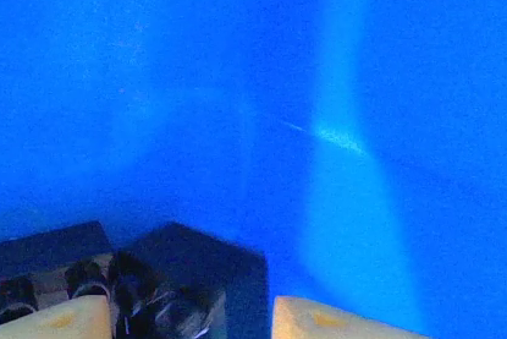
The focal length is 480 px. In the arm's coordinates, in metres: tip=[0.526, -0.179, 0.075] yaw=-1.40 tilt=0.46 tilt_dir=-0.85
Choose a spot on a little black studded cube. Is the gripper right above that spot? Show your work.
Little black studded cube: pixel (213, 273)
Spot straight below the gripper: (168, 290)
Gap right in the picture ≈ 0.011 m
Gap up in the picture ≈ 0.002 m
Picture right, in the arm's axes = (cos(yaw), sin(yaw)) = (cos(-1.40), sin(-1.40)) = (0.170, -0.985)
Picture up, in the arm's axes = (-sin(yaw), cos(yaw)) = (0.985, 0.170)
Move = gap right × picture right + gap up × picture up = 0.011 × (0.170, -0.985) + 0.002 × (0.985, 0.170) = (0.004, -0.010) m
Target = tip + move = (0.526, -0.179) + (0.004, -0.010) = (0.530, -0.189) m
Distance to move = √(0.004² + (-0.010)²) = 0.011 m
Lined up (within 0.02 m)? 0.011 < 0.02, so yes
